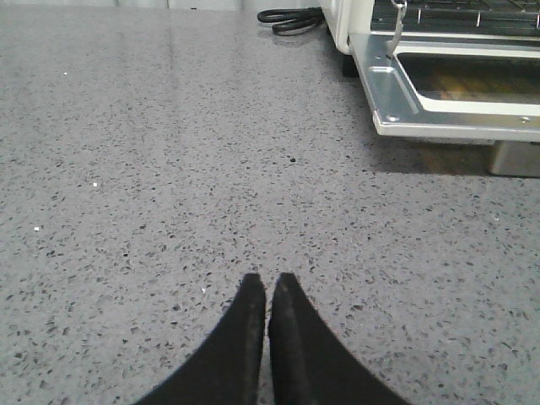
How far apart are pixel 99,137 and pixel 346,117 in real space, point to point? 18.1 cm
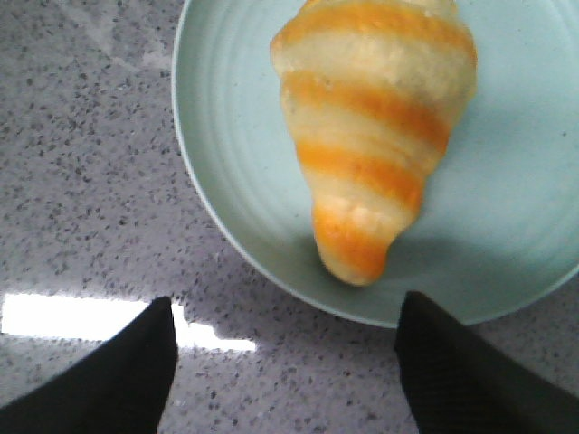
How far apart are the bread @ 375,136 and the pale green plate @ 236,193 in real space, point to point? 6.7 cm
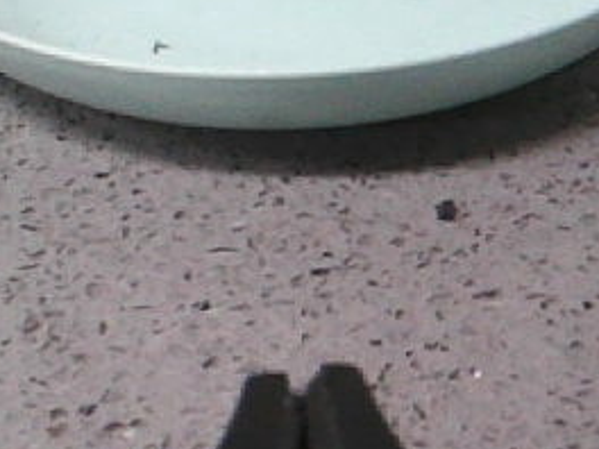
How far apart are pixel 461,78 and pixel 384,85 in real space, point to point? 1.5 cm
